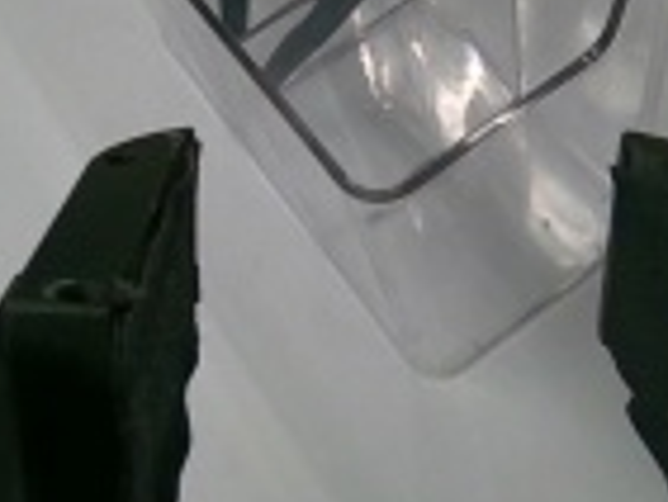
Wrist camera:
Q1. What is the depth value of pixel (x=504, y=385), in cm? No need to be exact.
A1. 22 cm

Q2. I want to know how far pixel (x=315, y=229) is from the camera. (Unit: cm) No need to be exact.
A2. 24 cm

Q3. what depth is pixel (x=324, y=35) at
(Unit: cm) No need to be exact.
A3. 18 cm

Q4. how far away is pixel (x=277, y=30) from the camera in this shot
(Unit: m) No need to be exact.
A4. 0.17 m

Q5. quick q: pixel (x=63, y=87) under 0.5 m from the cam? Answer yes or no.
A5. Yes

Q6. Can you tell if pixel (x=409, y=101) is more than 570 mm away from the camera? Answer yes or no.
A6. No

